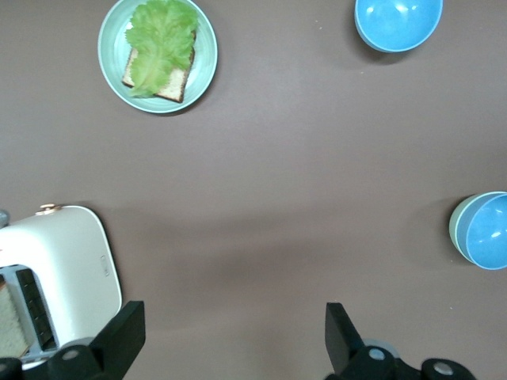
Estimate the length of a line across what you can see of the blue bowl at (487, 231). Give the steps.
Actual size ≈ 12.3 cm
Opposite edges: (477, 195), (477, 265)
Apparent size = 265 − 195 = 70 px
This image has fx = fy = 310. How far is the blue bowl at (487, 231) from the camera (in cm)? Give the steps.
Distance from the camera = focal length × actual size ÷ apparent size = 310 × 12.3 ÷ 70 = 54.5 cm
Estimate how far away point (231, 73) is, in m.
0.536
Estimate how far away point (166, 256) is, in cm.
59.0
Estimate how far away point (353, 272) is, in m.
0.588
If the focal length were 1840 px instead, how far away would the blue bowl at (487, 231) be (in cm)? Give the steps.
Distance from the camera = focal length × actual size ÷ apparent size = 1840 × 12.3 ÷ 70 = 323.3 cm
